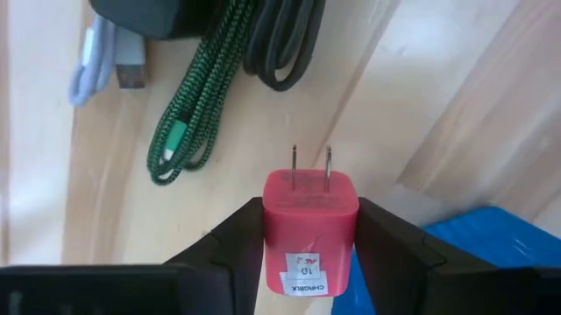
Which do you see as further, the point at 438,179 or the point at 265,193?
the point at 438,179

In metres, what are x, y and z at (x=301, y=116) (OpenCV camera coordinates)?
(0.010, -0.022, 0.144)

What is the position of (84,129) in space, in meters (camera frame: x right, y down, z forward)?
(-0.111, -0.017, 0.159)

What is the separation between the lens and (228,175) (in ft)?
0.532

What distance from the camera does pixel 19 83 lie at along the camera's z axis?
0.152 meters

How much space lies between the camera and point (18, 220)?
0.194 m

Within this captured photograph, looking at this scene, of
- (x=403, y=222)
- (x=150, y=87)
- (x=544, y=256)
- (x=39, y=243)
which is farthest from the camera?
(x=39, y=243)

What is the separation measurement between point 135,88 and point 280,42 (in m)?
0.084

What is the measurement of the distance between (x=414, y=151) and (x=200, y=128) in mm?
108

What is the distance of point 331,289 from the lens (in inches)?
3.90

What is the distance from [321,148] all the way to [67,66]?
0.138 metres

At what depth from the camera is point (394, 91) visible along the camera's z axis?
13.4cm

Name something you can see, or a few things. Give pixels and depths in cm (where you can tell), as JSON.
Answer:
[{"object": "green braided cable", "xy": [187, 118]}, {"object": "pink-red charger plug", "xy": [310, 229], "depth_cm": 9.1}]

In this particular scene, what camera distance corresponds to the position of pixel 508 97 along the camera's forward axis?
13.0 cm

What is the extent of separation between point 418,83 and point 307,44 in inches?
2.22

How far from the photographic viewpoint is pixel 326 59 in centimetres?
13.1

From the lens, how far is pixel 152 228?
185 mm

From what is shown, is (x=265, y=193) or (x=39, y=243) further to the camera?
(x=39, y=243)
